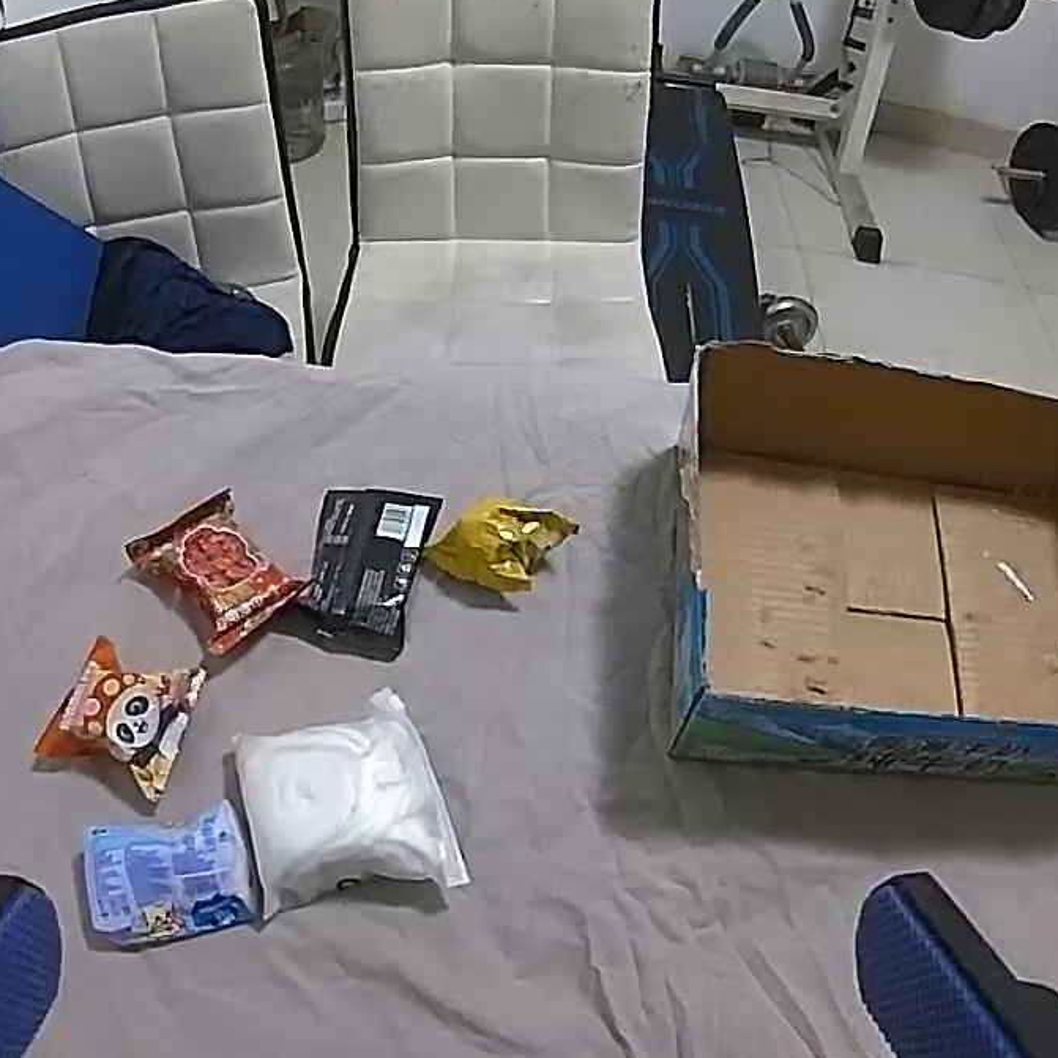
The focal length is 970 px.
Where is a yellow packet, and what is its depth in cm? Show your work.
Position in the image: (502, 540)
Edge pixels: (467, 583), (530, 505)
Span in the image = sqrt((530 - 467)**2 + (583 - 505)**2) = 100 px
True span ~ 6.6 cm
Depth = focal length * true span / span in the image = 970 * 6.6 / 100 = 64.0 cm
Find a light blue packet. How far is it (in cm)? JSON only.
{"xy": [171, 875], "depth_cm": 51.8}
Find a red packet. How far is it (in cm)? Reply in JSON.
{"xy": [218, 571], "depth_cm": 63.5}
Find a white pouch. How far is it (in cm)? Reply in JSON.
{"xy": [349, 820], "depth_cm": 52.0}
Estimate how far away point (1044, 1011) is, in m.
0.077
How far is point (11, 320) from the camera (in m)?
0.990
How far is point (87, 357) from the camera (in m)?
0.765
